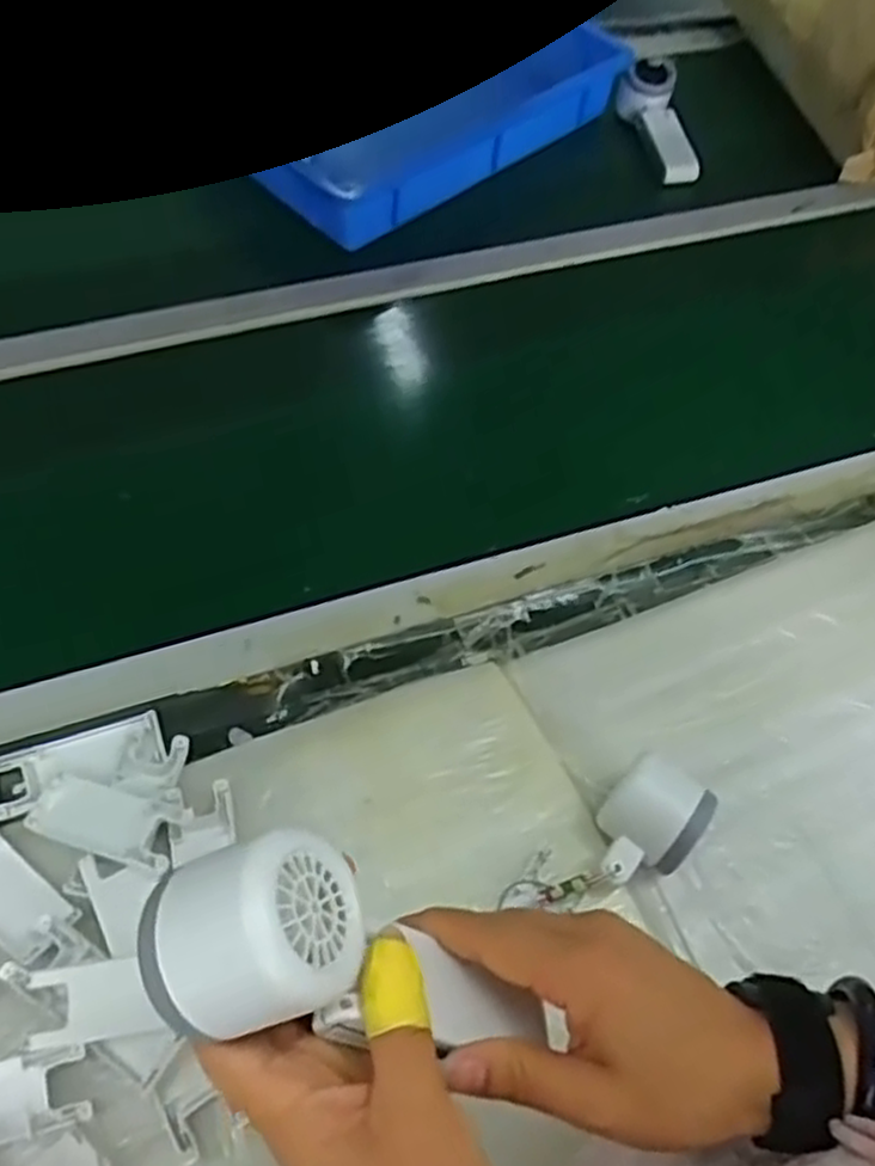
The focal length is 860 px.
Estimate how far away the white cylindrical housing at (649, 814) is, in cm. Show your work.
Edge pixels: (615, 785), (695, 846)
True span ≈ 6.2 cm
Span in pixels = √((695 - 615)² + (846 - 785)²) = 101 px
Depth = focal length · true span / span in pixels = 860 · 6.2 / 101 = 52.8 cm
